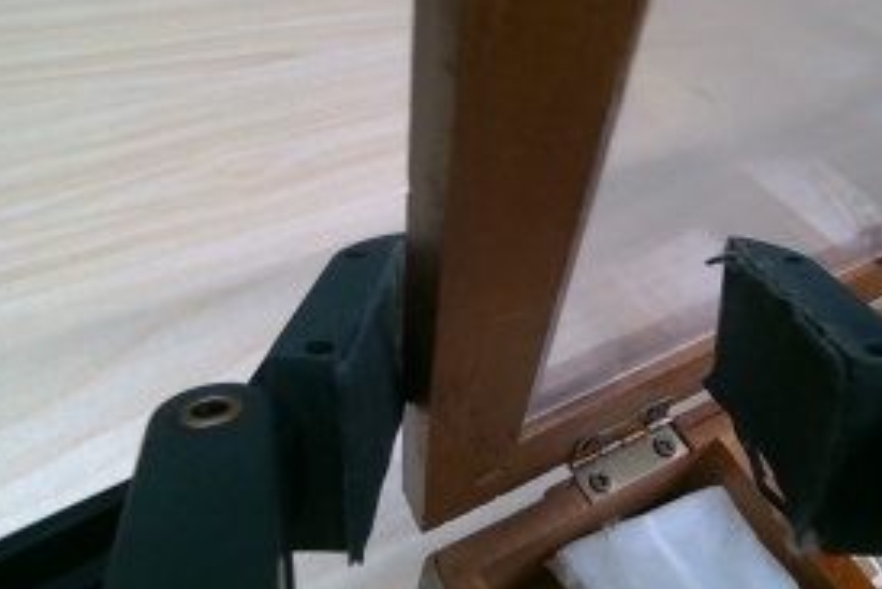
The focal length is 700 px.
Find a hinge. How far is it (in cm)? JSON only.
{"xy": [638, 442], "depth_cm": 13.8}
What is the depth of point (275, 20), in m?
0.301
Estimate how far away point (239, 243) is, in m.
0.218
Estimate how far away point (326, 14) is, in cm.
31.0
